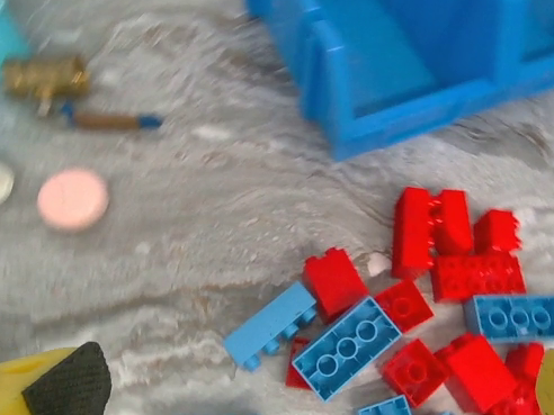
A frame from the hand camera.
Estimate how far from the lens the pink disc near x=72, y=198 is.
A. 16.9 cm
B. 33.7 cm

B

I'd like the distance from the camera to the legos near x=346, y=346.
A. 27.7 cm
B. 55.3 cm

A

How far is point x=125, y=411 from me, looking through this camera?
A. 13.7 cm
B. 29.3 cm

B

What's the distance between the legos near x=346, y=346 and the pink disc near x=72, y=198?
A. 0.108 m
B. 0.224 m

B

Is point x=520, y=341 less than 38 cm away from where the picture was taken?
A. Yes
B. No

A

